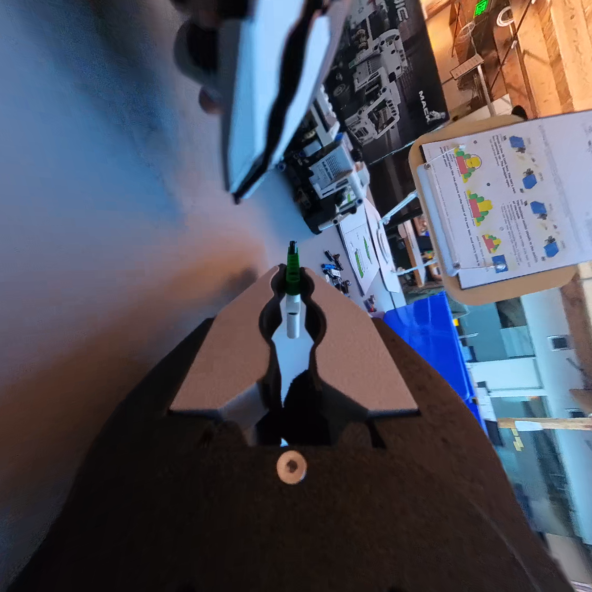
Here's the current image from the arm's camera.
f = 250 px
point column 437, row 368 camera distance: 0.246m
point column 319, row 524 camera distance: 0.042m
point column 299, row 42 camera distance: 0.124m
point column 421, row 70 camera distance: 0.445m
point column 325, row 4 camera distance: 0.127m
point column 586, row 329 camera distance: 4.680m
